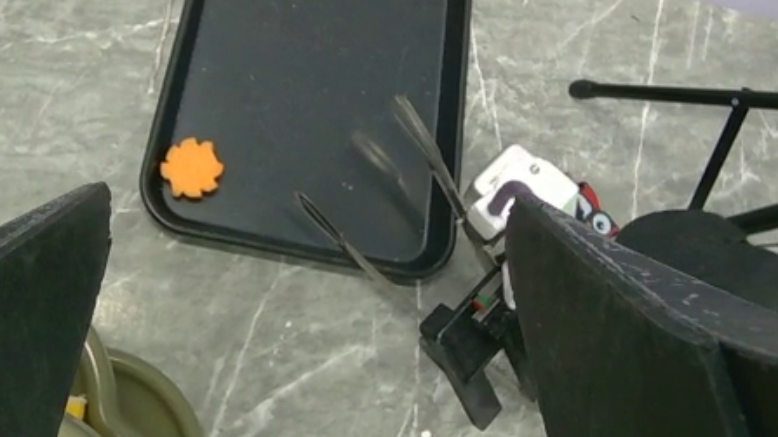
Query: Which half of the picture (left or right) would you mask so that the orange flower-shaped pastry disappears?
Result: Left
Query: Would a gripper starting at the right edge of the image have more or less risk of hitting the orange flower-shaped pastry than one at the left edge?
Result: Less
